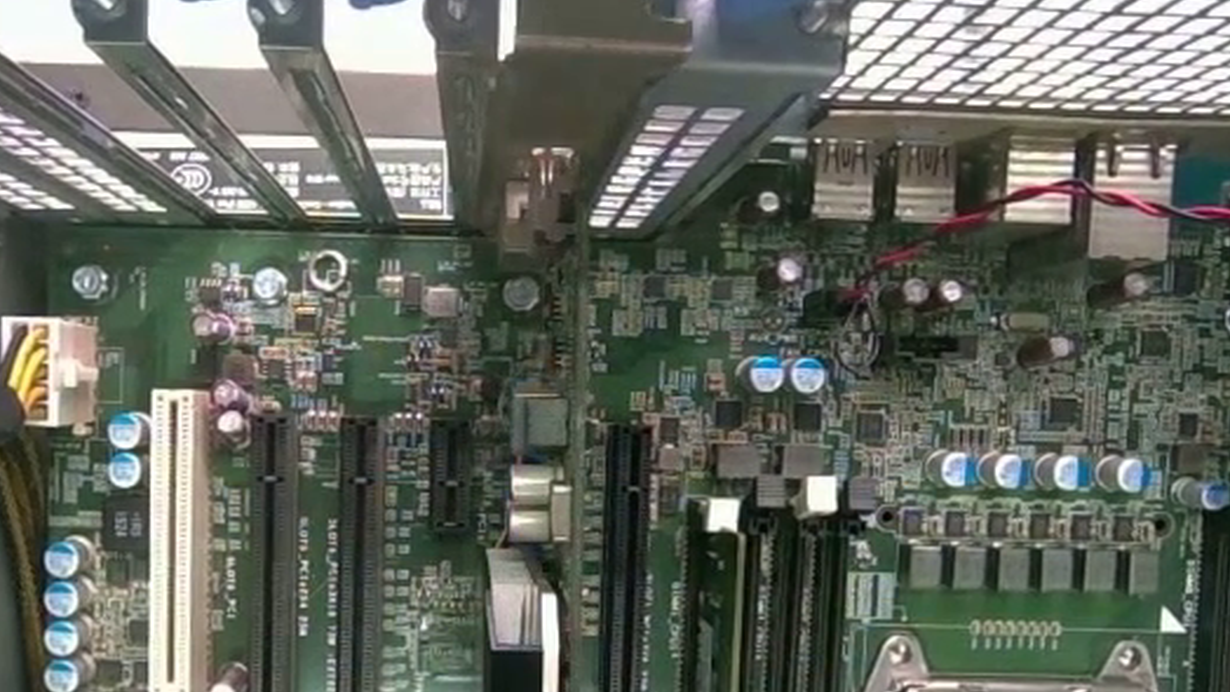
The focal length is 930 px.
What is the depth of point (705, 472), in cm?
21.7
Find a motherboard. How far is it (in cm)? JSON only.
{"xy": [857, 552], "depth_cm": 21.8}
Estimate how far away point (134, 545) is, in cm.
21.3
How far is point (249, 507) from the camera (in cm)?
21.5
